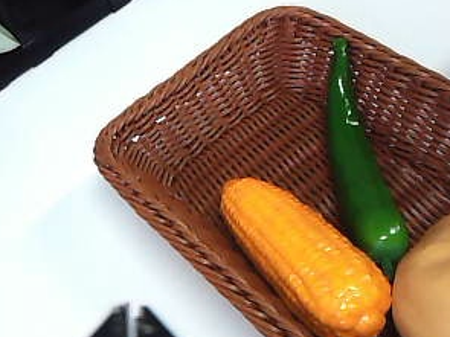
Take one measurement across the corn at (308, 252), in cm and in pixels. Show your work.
True size ≈ 4.8 cm
Endpoints: (273, 285), (334, 228)
Apparent size = √((334 - 273)² + (285 - 228)²) = 83 px
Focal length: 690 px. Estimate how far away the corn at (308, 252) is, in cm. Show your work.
Depth = focal length × true size / apparent size = 690 × 4.8 / 83 = 39.9 cm
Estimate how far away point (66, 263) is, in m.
0.50
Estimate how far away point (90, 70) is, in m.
0.62
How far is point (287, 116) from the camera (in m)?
0.51
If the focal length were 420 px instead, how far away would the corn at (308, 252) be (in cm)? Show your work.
Depth = focal length × true size / apparent size = 420 × 4.8 / 83 = 24.3 cm
